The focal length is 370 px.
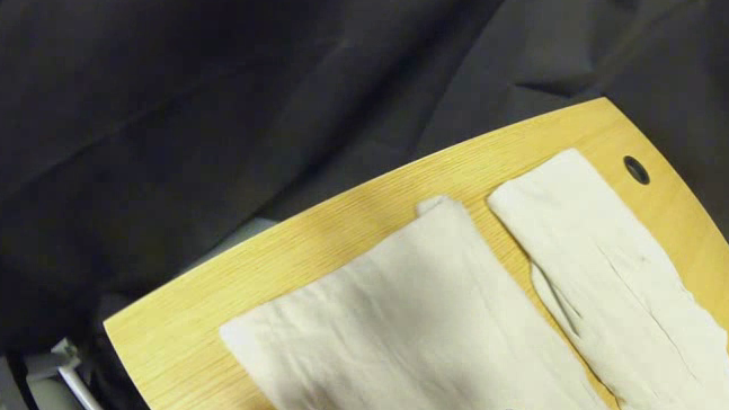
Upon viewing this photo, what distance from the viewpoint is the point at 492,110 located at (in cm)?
57.8

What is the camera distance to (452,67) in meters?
0.552

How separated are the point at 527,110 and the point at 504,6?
0.679ft

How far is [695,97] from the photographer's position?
358 mm

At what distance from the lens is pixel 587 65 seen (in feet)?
1.442

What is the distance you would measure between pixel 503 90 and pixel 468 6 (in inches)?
6.93

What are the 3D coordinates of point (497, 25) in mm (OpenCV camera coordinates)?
(183, -321, 460)

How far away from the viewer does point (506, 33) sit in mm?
463

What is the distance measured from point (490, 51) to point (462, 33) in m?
0.056

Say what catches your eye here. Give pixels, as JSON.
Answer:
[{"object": "cuffs", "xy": [563, 168]}, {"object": "trousers", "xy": [418, 342]}]

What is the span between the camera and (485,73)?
1.757 ft

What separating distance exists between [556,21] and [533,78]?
0.118m

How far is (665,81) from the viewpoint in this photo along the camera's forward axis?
0.386 meters

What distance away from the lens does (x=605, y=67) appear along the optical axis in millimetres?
428

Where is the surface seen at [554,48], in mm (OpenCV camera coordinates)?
(266, -283, 443)
